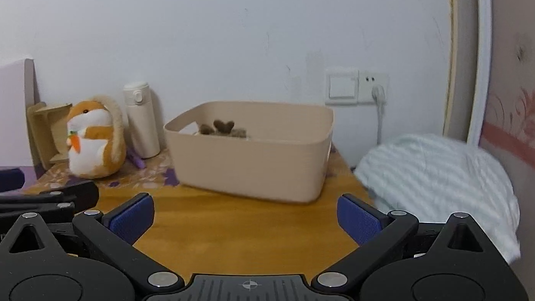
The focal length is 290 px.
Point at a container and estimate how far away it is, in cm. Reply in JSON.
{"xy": [282, 160], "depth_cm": 42.7}
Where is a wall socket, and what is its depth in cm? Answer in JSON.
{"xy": [369, 79], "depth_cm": 67.0}
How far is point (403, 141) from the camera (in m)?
0.591
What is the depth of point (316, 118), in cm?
58.1
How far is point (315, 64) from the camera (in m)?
0.661
